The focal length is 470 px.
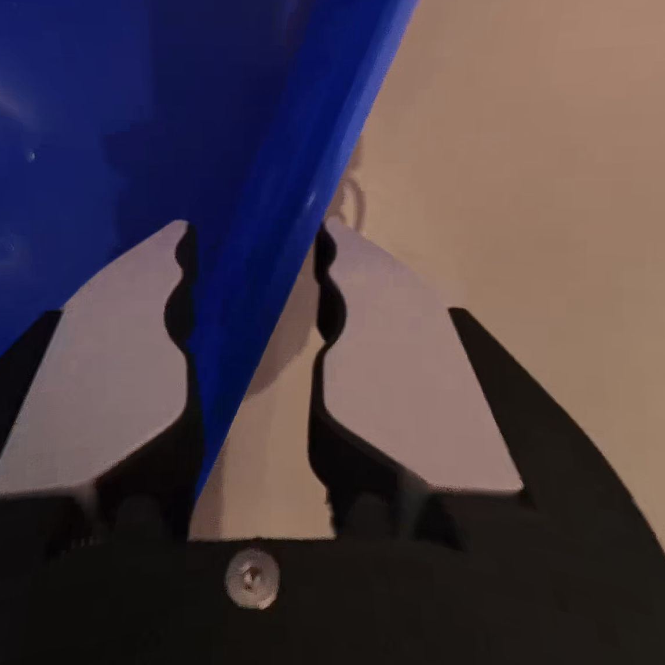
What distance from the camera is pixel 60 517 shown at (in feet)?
0.198

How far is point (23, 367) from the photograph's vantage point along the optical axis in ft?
0.250

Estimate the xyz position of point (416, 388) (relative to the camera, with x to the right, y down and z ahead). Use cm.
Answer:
(1.3, 0.8, 8.3)

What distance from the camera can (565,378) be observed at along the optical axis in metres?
0.252

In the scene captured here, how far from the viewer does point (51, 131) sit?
16.4 centimetres

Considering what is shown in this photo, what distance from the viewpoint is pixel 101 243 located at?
0.622 feet

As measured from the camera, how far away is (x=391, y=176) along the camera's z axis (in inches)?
7.60

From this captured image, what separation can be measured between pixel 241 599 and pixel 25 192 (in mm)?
192

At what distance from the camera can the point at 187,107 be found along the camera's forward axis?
167 mm

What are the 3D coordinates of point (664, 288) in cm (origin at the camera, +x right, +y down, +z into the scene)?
(14.4, -2.4, 23.4)

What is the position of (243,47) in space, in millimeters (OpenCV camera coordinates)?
(-35, -110, 160)

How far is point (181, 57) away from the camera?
0.158 metres

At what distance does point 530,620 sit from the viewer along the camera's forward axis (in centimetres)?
5.7
